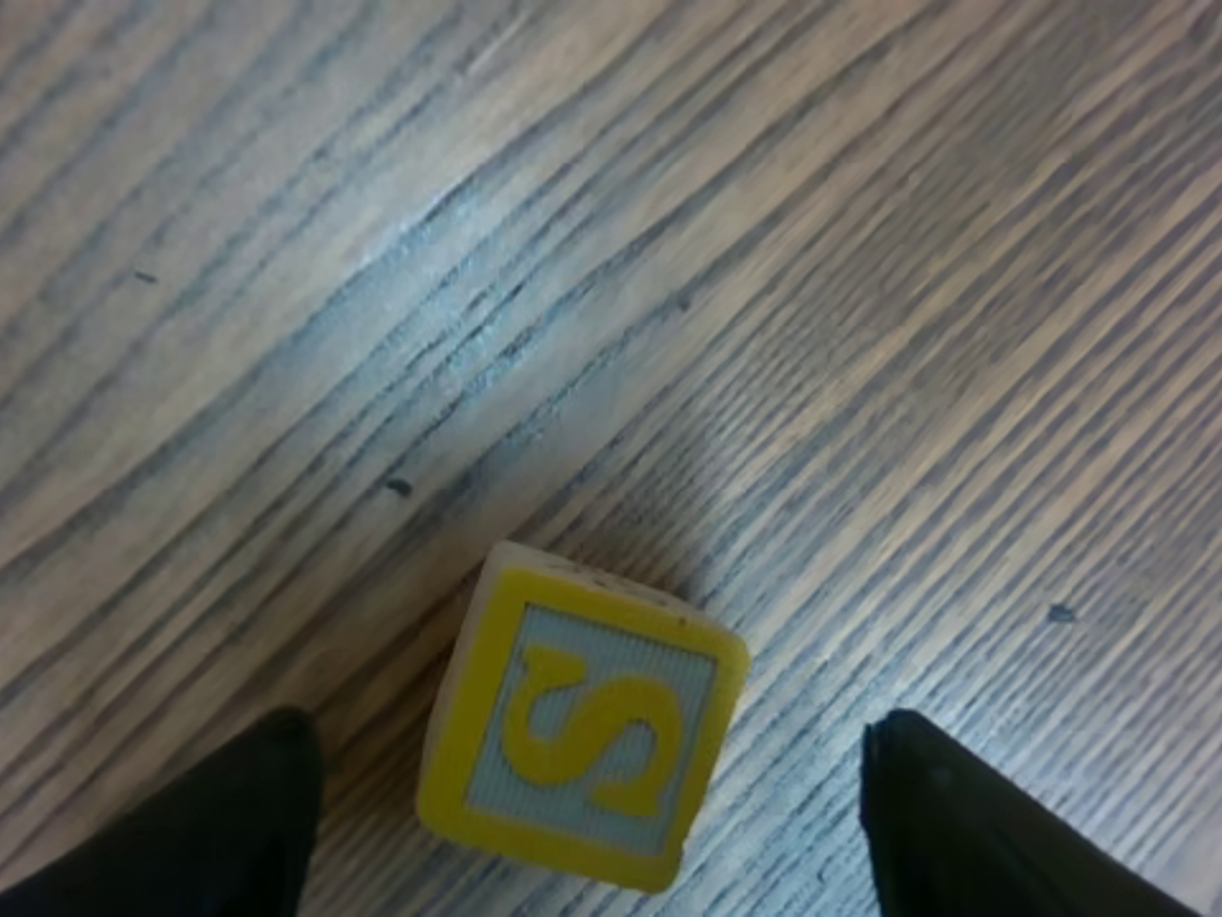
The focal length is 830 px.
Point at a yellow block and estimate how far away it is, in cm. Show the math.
Pixel: (591, 686)
Opposite edges: (447, 678), (712, 769)
Apparent size = sqrt((712 - 447)^2 + (769 - 678)^2) = 280 px
Physical size: about 3.0 cm
Depth = focal length * physical size / apparent size = 830 * 3.0 / 280 = 8.9 cm
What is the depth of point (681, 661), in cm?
8.9
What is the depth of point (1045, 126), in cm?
12.9
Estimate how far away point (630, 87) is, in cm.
12.1
